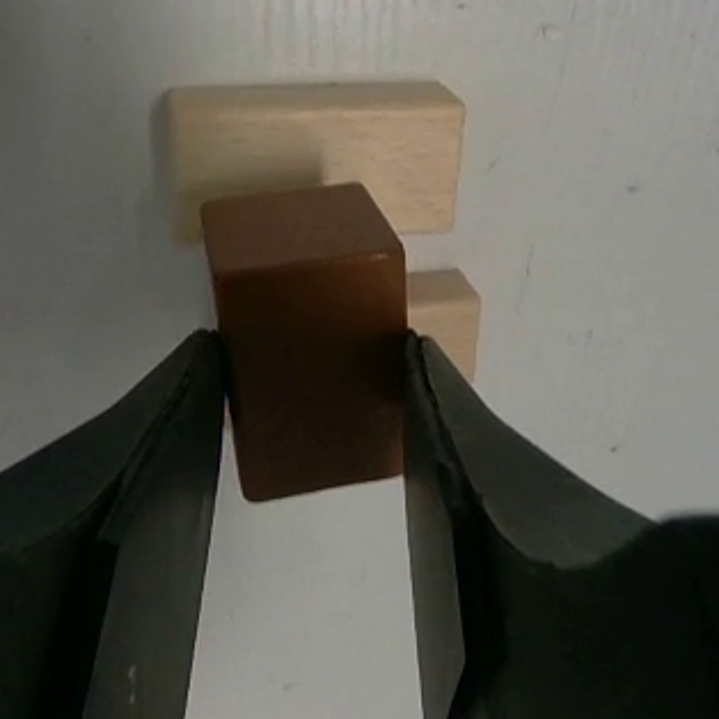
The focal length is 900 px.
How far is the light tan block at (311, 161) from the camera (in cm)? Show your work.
Real size ≈ 5.8 cm
Edge pixels: (174, 165), (458, 157)
Size in pixels = √((458 − 174)² + (165 − 157)²) = 284 px
Distance from the camera = focal length × real size ÷ size in pixels = 900 × 5.8 ÷ 284 = 18.4 cm
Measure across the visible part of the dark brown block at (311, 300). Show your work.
Real size ≈ 5.2 cm
Edge pixels: (295, 190), (339, 485)
Size in pixels = √((339 − 295)² + (485 − 190)²) = 298 px
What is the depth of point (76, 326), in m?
0.198
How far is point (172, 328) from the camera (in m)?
0.204
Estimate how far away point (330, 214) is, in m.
0.153
